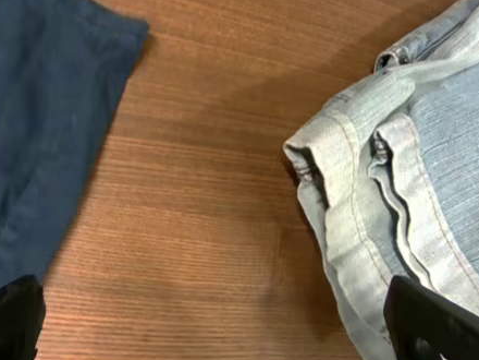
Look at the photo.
sideways alignment to the blue garment at pixel [2, 58]: left 0.112m
the blue garment at pixel [2, 58] ahead of fingertips along the approach axis: 0.118m
Up/down to aim the jaws at the blue garment at pixel [2, 58] (camera frame): up
